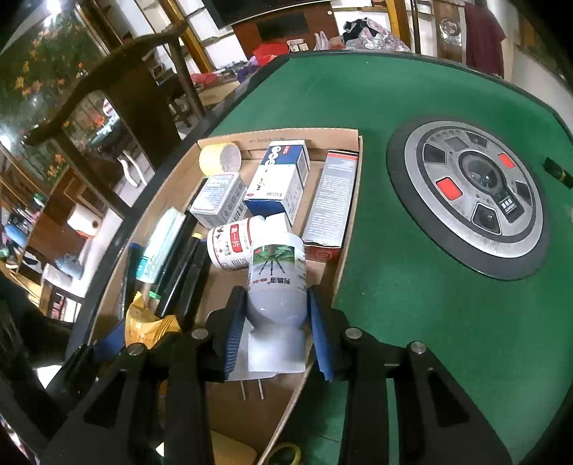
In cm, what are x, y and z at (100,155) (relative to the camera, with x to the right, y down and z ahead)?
(-112.6, -51.8, 102.9)

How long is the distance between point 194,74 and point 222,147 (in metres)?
2.685

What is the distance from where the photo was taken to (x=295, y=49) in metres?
1.534

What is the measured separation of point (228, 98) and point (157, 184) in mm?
254

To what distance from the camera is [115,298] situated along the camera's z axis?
0.185m

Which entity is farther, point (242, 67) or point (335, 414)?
point (242, 67)

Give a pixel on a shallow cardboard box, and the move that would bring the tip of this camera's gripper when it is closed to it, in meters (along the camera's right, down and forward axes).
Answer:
(287,134), offset (0.010, -0.137, 0.075)

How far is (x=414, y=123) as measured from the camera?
21.0 centimetres

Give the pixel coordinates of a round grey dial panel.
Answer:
(469,193)

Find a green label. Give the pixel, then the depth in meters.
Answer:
(278, 283), 0.111 meters

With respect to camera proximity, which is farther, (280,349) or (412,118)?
(412,118)

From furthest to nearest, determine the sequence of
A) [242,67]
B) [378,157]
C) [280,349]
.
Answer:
[242,67] > [378,157] > [280,349]

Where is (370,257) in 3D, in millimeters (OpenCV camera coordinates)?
(72, 16, 157)

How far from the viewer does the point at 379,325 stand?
0.428ft

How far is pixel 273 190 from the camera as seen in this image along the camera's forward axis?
0.167m

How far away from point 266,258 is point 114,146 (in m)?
1.489

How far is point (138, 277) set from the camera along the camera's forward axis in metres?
0.173

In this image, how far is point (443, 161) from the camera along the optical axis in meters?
0.173

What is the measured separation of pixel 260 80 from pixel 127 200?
1.985m

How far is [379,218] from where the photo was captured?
0.170m
